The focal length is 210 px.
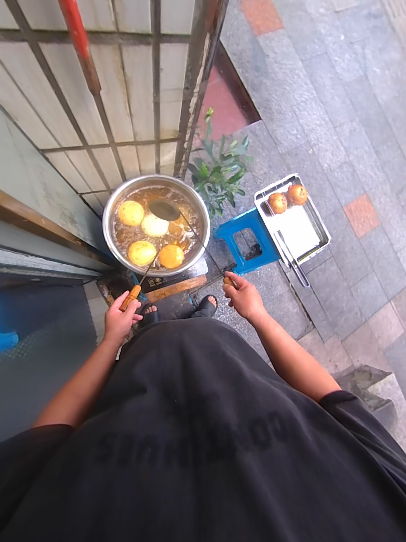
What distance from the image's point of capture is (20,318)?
1.059m

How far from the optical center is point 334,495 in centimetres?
17.1

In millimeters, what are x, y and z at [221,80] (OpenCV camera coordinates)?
(152, -1537, 1676)

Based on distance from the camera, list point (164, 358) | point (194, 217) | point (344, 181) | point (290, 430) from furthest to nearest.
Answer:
1. point (344, 181)
2. point (194, 217)
3. point (164, 358)
4. point (290, 430)

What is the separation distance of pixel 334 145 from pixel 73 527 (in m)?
2.286

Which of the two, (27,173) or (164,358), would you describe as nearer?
(164,358)

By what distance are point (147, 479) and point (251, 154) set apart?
1735 millimetres

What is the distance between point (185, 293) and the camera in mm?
1345

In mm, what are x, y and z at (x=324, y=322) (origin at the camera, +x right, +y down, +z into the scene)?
(922, 392, 1575)

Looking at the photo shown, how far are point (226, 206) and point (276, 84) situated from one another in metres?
1.093

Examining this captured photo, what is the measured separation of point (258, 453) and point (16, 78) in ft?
2.090

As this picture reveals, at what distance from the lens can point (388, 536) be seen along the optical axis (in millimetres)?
152

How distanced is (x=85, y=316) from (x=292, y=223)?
1.215 meters

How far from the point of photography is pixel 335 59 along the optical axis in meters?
1.762

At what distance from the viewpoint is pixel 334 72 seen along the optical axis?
1.754 metres

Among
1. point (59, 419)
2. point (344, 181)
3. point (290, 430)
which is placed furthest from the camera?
point (344, 181)

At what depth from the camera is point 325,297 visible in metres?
1.601

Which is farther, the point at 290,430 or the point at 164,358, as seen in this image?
the point at 164,358

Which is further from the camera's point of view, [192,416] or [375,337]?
[375,337]

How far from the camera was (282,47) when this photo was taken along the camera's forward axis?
163.0 centimetres

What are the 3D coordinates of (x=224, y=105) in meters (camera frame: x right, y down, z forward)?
(0.165, -1.242, 1.559)

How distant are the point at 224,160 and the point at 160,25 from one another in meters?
0.620

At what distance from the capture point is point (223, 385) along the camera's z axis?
0.839 feet
